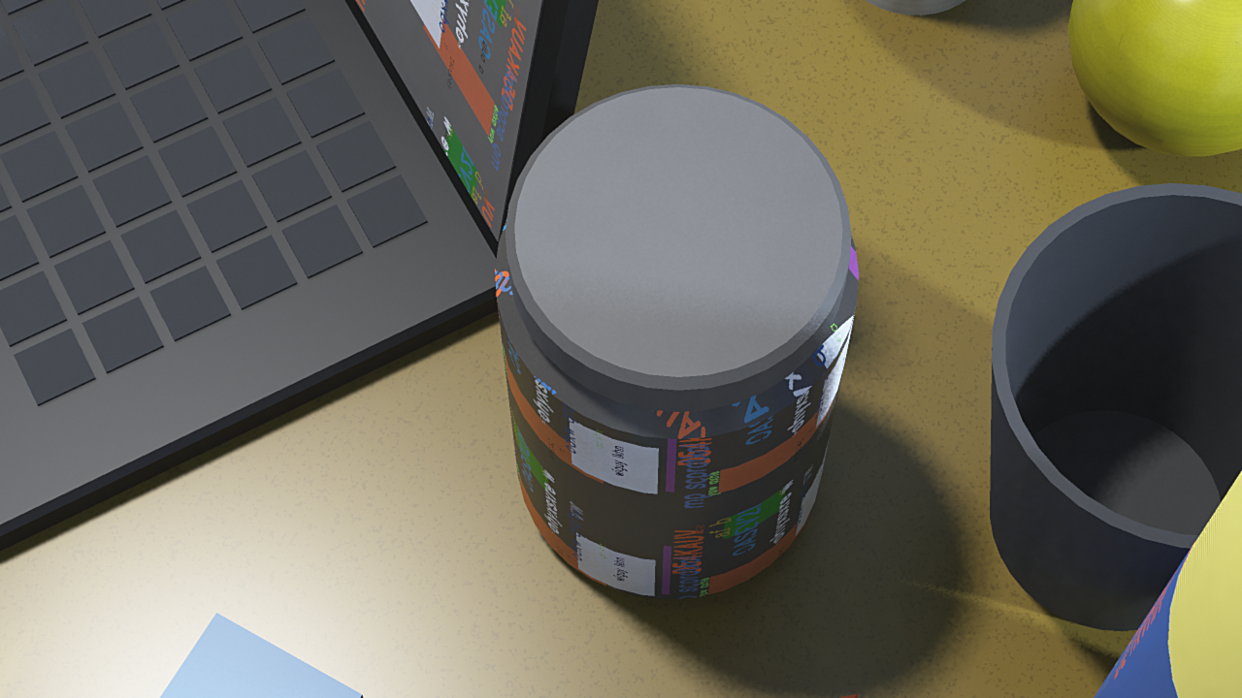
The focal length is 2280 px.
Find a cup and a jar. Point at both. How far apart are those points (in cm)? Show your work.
Cup: at (1117, 397), depth ~ 58.3 cm
Jar: at (674, 335), depth ~ 46.0 cm
Gap across the image ~ 11.7 cm
Depth gap = 58.3 - 46.0 = 12.3 cm
Straight-line distance = sqrt(gap across the image**2 + depth gap**2) = sqrt(11.7**2 + 12.3**2) = 17.0 cm
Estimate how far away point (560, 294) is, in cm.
46.4
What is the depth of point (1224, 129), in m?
0.584
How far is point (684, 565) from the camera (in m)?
0.543
